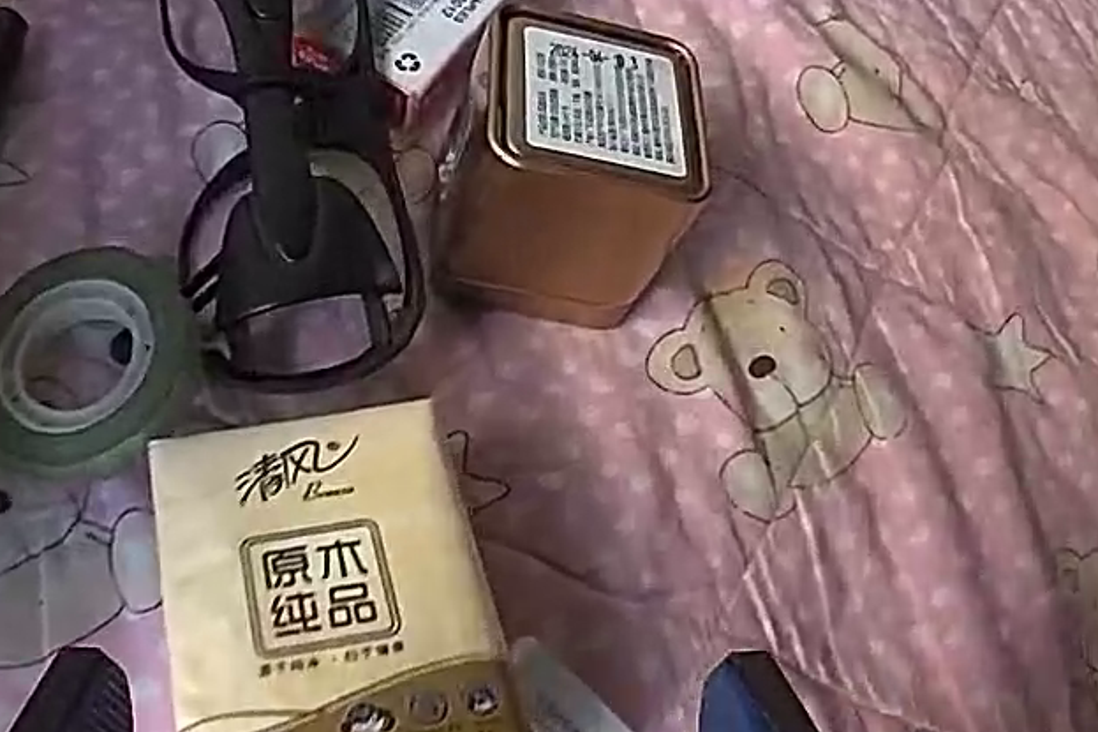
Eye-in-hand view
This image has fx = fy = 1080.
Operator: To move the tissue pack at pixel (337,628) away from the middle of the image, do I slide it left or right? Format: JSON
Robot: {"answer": "left"}
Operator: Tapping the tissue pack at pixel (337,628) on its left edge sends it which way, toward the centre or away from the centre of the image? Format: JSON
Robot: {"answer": "toward the centre"}
